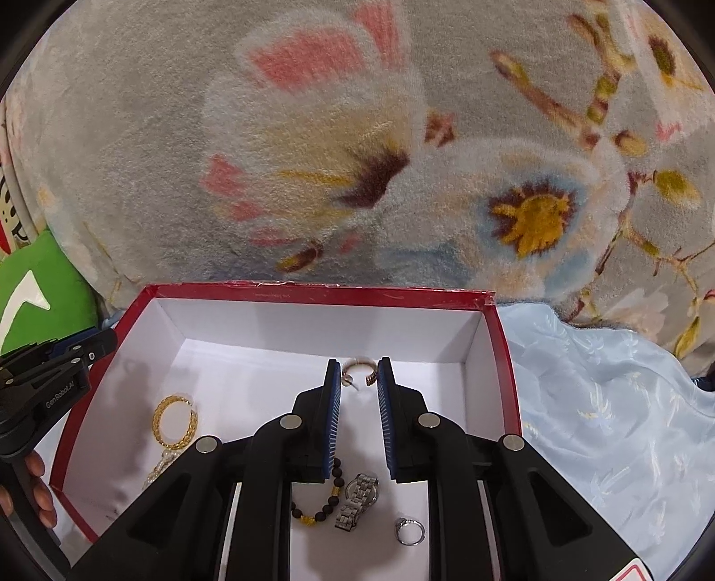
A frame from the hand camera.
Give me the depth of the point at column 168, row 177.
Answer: about 18.2 centimetres
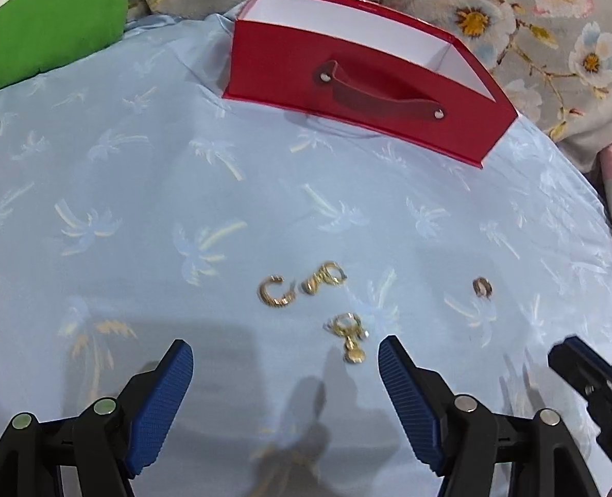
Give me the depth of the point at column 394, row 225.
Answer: about 23.2 centimetres
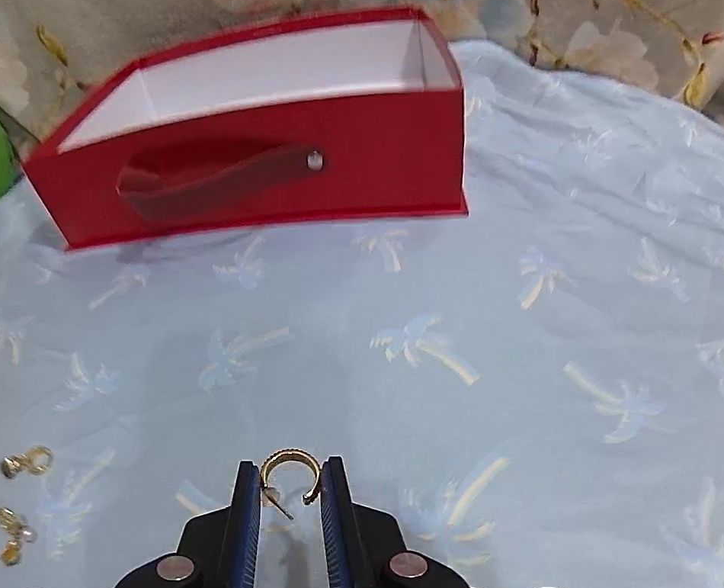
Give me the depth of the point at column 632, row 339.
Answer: about 22.0 centimetres
